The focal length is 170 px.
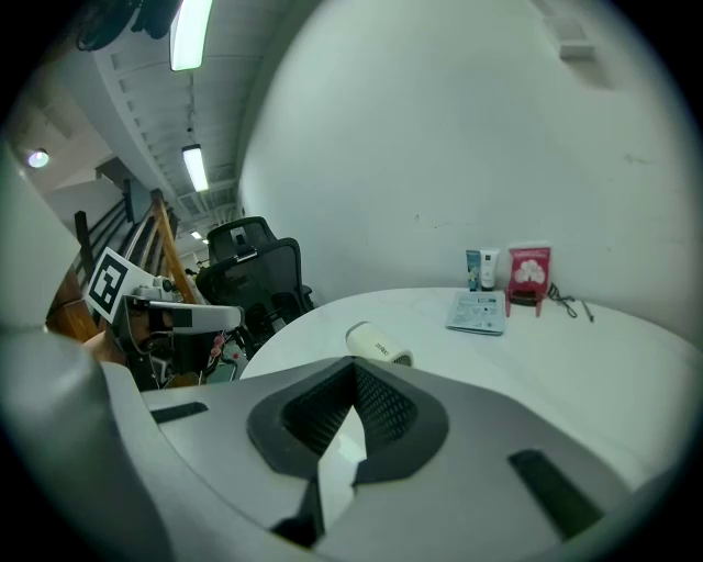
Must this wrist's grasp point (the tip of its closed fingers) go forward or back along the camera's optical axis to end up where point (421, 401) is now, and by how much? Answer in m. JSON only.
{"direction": "back", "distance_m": 0.051}

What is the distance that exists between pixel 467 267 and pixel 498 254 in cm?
8.3

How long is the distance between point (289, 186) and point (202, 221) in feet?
11.443

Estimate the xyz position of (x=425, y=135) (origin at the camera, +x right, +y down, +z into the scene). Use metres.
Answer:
(0.191, -0.374, 0.339)

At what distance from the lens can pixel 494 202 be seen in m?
0.296

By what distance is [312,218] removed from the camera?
912 millimetres

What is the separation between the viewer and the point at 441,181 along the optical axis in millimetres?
371

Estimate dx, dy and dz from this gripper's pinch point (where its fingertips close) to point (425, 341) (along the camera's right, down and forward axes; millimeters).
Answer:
(148, 74, 189)

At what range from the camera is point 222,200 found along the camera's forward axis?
2.806m

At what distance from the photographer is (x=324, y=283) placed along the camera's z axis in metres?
1.085

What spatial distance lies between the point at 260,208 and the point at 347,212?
1.476 m

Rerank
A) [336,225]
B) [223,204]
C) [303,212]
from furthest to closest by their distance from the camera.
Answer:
[223,204], [303,212], [336,225]

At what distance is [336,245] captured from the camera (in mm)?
826

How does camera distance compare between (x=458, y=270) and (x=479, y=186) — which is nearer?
(x=479, y=186)

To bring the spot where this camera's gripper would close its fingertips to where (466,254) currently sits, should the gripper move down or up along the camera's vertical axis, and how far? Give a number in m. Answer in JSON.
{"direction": "up", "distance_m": 0.114}

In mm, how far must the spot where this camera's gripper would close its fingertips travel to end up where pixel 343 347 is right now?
259

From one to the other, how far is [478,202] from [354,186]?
0.438 m

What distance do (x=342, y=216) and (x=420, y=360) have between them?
63.9 cm

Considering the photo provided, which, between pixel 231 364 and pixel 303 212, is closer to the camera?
pixel 303 212

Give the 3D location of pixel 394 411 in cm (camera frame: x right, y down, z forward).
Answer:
(1.9, 6.2, 6.3)

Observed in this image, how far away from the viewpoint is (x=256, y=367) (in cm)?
33.7

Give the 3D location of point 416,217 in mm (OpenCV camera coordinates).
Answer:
(191, -177, 466)

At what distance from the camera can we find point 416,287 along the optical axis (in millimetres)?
553

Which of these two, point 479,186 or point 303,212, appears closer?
point 479,186

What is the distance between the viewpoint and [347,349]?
0.336 metres

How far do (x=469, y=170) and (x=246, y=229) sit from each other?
0.823 meters

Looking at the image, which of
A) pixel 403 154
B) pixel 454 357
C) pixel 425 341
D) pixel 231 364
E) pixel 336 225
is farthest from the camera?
pixel 231 364
